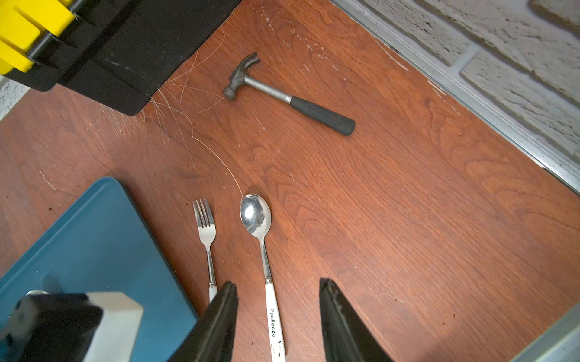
### Test item: indicate whether the blue tray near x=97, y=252 is located left or right of the gripper.
1) left
2) right
1

### What left-right shift would put the TCP in line with the spoon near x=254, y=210?
1) right by 3.3 centimeters
2) left by 3.3 centimeters
2

### Teleop check — nudging the hand 25 centimeters forward, would it still be short of the blue tray?
1) No
2) Yes
1

### Forward gap along the approach axis between gripper tips and the spoon?
1) 13.1 centimeters
2) 7.8 centimeters
1

